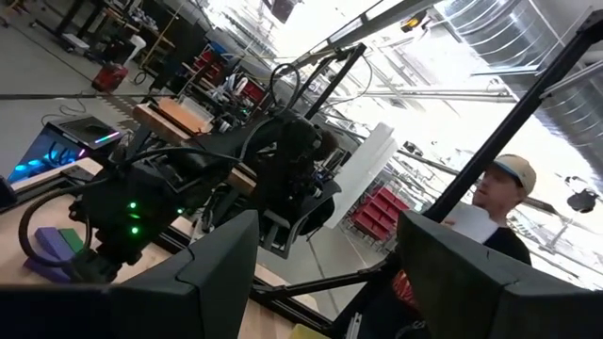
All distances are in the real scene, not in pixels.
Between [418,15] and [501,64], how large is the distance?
3.857 ft

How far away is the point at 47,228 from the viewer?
1.567 ft

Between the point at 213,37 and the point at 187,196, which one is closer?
the point at 187,196

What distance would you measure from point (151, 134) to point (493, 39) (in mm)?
2442

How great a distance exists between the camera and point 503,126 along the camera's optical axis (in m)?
0.737

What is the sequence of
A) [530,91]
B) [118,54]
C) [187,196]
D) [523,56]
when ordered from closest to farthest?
1. [187,196]
2. [530,91]
3. [523,56]
4. [118,54]

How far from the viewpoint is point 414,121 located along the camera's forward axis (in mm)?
5011

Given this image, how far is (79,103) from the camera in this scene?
3.148 meters

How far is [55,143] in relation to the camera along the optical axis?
1461mm

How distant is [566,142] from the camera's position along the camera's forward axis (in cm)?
262.4

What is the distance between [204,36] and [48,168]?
398.5 centimetres

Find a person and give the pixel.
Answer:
(498, 188)

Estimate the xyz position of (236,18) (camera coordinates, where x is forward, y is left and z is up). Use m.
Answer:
(4.803, 1.051, 2.433)

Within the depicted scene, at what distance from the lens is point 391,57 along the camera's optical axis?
423.3 cm

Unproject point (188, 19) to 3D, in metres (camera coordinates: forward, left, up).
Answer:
(4.754, 1.796, 2.398)

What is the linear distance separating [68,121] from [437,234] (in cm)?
198.2

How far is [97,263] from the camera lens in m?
0.373

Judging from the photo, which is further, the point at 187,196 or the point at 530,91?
the point at 530,91
